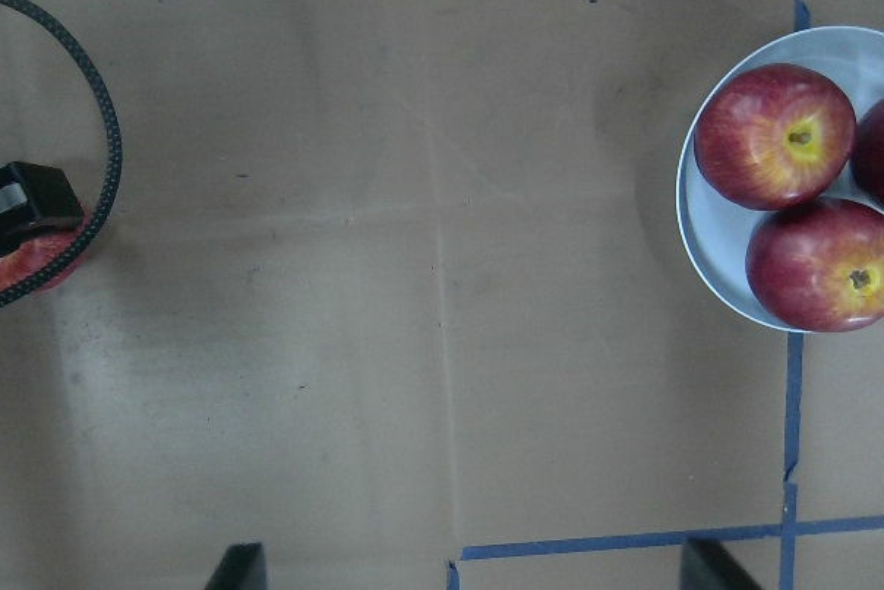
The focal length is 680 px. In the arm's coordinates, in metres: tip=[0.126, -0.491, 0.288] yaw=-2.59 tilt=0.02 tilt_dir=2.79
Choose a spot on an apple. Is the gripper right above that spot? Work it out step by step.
Apple: at (774, 132)
Where the gripper would land: (435, 350)
Gap right in the picture ≈ 0.177 m
Gap up in the picture ≈ 0.124 m
Picture right, in the arm's axes = (cos(yaw), sin(yaw)) = (cos(-2.59), sin(-2.59)) = (-0.852, -0.524)
Picture up, in the arm's axes = (-sin(yaw), cos(yaw)) = (0.524, -0.852)
Move = gap right × picture right + gap up × picture up = 0.177 × (-0.852, -0.524) + 0.124 × (0.524, -0.852) = (-0.086, -0.198) m
Target = tip + move = (0.126, -0.491) + (-0.086, -0.198) = (0.040, -0.689) m
Distance to move = √((-0.086)² + (-0.198)²) = 0.216 m
Lined up (within 0.02 m)? 0.216 ≥ 0.02, so no
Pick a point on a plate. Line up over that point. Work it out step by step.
Plate: at (716, 227)
Where the gripper would land: (435, 350)
Gap right in the picture ≈ 0.175 m
Gap up in the picture ≈ 0.075 m
Picture right, in the arm's axes = (cos(yaw), sin(yaw)) = (cos(-2.59), sin(-2.59)) = (-0.852, -0.524)
Picture up, in the arm's axes = (-sin(yaw), cos(yaw)) = (0.524, -0.852)
Move = gap right × picture right + gap up × picture up = 0.175 × (-0.852, -0.524) + 0.075 × (0.524, -0.852) = (-0.110, -0.156) m
Target = tip + move = (0.126, -0.491) + (-0.110, -0.156) = (0.016, -0.647) m
Distance to move = √((-0.110)² + (-0.156)²) = 0.191 m
Lined up before the move (within 0.02 m)? 0.191 ≥ 0.02, so no
